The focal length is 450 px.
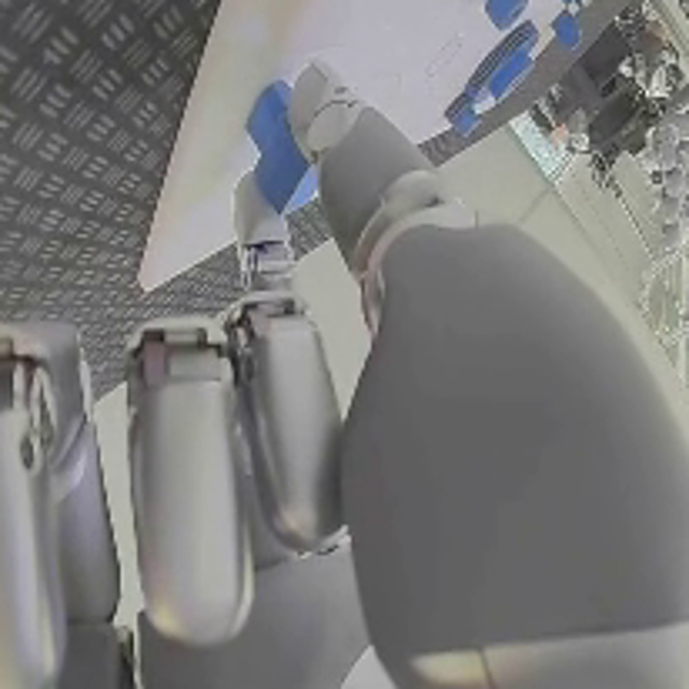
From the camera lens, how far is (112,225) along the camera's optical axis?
0.131 m

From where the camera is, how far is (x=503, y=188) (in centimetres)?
137.4

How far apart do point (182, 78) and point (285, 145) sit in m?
0.033

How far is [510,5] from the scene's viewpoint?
11.6 centimetres

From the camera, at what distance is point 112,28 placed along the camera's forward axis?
0.247ft

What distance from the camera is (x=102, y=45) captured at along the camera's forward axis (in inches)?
3.04

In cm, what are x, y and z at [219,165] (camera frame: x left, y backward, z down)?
(4.2, -14.0, -4.6)

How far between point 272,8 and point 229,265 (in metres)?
0.171

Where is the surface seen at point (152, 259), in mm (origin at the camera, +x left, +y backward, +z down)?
(73, -161, -25)

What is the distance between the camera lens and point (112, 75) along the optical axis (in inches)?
3.36

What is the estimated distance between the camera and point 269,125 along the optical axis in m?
0.122

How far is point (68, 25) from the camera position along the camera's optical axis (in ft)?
0.221

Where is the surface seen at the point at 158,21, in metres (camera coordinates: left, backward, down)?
(0.041, -0.083, -0.055)

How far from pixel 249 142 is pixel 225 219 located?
4.4 cm

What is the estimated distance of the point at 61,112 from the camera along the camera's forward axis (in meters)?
0.082
